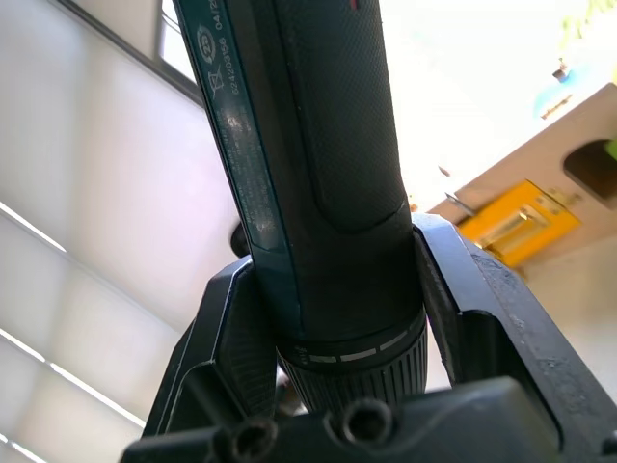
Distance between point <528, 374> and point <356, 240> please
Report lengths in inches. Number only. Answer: 1.4
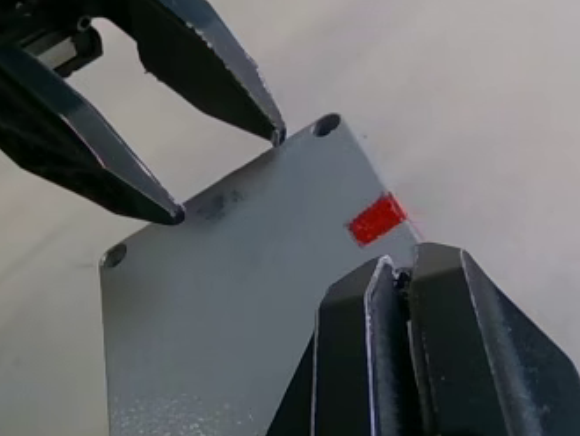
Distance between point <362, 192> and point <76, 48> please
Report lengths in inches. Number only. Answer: 3.9
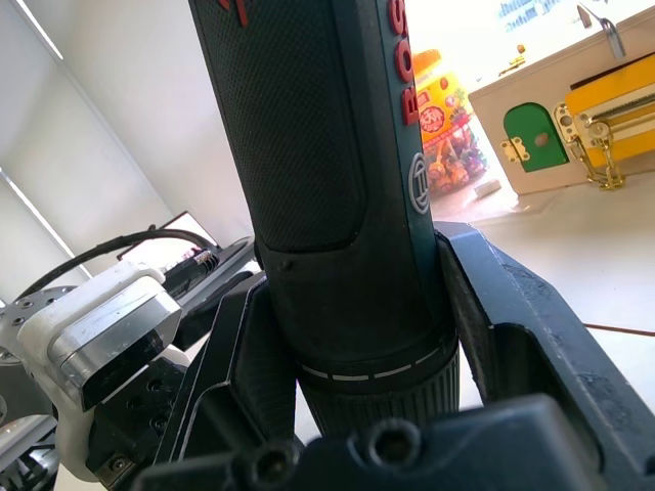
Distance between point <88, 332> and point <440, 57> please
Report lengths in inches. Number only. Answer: 22.5
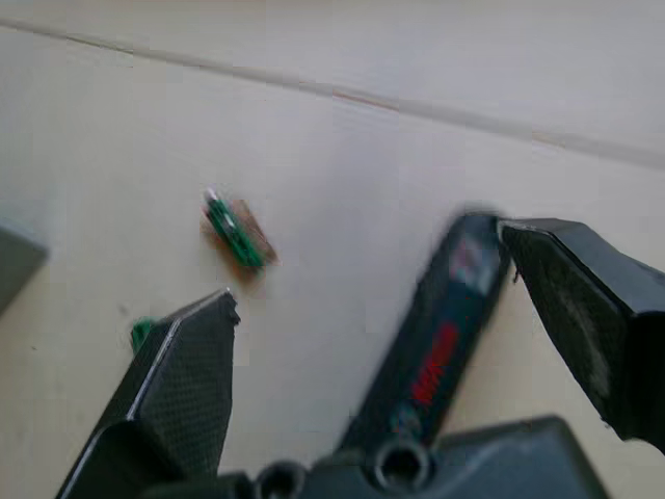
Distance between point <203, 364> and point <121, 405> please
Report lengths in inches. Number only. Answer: 0.8
